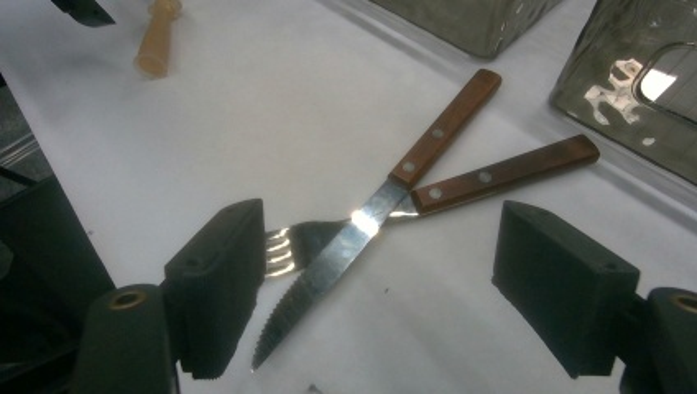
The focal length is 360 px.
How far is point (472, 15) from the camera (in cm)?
21.1
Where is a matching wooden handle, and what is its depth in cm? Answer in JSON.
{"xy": [569, 153], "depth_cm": 18.2}
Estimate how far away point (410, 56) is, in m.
0.239
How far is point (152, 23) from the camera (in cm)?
27.0
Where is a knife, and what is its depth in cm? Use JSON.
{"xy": [323, 273], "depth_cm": 16.6}
